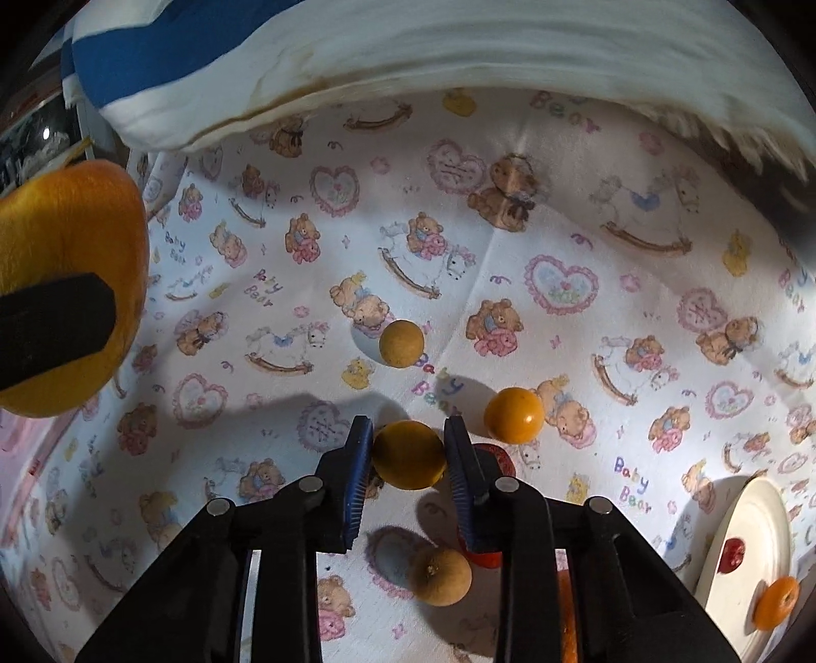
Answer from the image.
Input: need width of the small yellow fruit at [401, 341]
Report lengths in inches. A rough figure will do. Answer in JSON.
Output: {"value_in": 1}
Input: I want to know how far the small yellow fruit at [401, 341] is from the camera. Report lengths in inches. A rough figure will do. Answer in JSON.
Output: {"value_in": 6}
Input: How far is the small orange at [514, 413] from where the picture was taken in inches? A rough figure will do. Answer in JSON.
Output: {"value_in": 5}
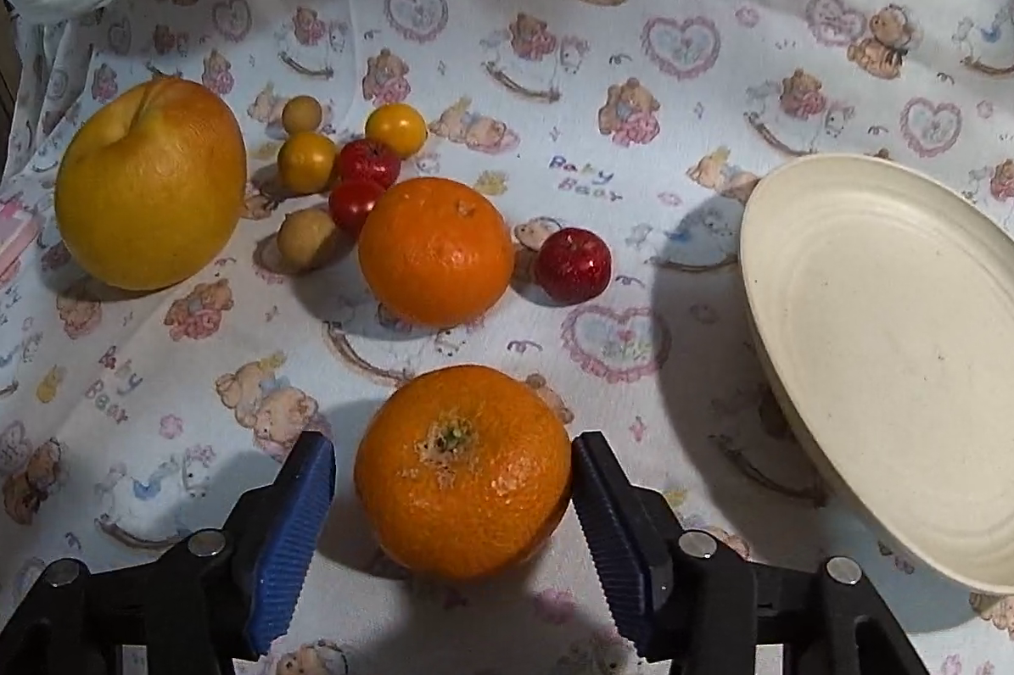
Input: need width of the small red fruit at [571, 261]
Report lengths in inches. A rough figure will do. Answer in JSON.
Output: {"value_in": 1}
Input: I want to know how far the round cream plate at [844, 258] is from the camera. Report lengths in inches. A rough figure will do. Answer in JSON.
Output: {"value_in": 7}
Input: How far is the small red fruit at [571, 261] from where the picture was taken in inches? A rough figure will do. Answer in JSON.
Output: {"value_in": 7}
